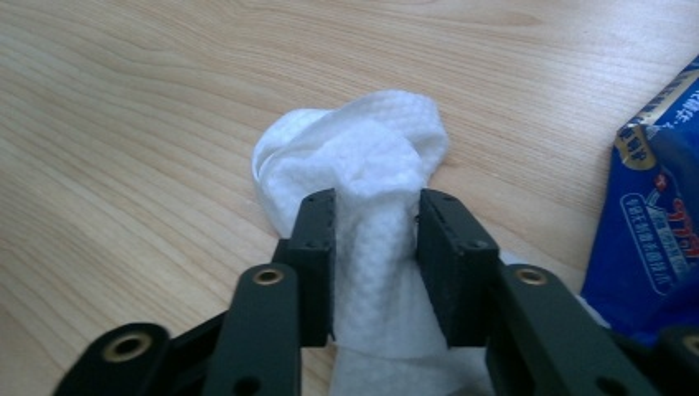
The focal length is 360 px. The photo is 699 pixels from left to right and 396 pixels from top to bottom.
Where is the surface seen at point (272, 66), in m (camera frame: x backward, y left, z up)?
(-0.167, 0.035, 0.061)

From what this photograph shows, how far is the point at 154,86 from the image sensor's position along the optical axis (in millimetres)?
168

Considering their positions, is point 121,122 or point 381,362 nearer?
point 381,362

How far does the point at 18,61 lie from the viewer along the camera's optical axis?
0.617 feet

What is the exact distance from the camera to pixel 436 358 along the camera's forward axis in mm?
80

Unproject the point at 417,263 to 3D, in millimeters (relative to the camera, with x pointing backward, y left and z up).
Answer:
(-93, -18, -17)

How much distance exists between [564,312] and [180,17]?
22.2cm

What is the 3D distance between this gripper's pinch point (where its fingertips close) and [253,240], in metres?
0.04

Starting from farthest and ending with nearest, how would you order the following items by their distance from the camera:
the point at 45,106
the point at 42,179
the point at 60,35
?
the point at 60,35
the point at 45,106
the point at 42,179

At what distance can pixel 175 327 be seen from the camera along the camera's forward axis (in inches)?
4.27

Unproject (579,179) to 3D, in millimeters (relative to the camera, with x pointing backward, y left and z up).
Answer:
(-122, -79, 6)

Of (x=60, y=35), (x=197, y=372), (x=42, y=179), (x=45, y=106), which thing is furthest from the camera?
(x=60, y=35)

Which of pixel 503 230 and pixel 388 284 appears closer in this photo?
pixel 388 284

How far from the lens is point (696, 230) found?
0.09 meters

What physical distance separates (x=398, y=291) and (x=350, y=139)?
0.152 feet

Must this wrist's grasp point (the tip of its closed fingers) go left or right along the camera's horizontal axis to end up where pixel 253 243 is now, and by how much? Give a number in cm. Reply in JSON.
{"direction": "left", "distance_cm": 4.1}

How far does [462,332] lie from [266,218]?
7.1 cm

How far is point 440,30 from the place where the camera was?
17.0cm

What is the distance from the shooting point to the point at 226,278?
11.5 cm

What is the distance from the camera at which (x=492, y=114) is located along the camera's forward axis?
0.14 m

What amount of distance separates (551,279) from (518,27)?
14.3 cm

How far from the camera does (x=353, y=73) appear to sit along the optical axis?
16.0cm

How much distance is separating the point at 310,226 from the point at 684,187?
96 millimetres

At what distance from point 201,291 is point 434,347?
2.91 inches

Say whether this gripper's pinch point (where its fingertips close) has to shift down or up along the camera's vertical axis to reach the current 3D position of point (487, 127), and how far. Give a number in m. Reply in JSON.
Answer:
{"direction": "up", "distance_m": 0.033}

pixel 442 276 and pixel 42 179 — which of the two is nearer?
pixel 442 276

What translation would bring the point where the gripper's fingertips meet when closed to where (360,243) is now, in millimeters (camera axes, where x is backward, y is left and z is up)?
(22, 6, -5)
